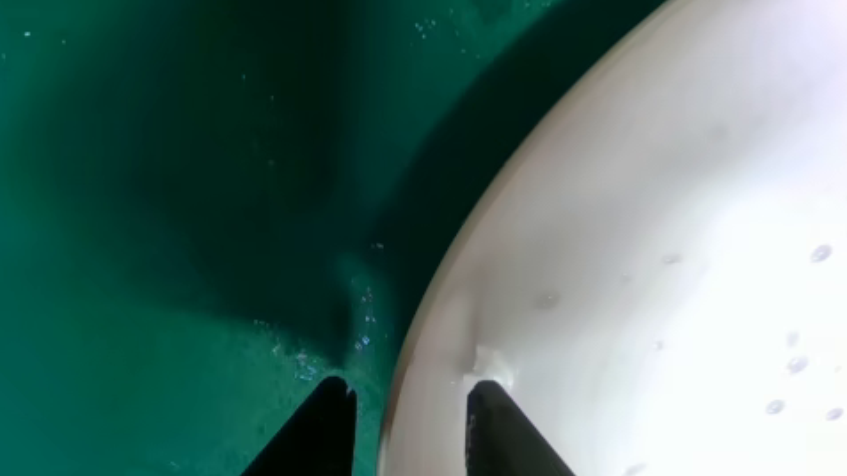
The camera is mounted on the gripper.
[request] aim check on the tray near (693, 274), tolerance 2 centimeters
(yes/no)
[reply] No
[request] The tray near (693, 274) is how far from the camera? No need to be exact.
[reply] 10 centimeters
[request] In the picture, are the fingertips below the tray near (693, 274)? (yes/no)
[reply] Yes
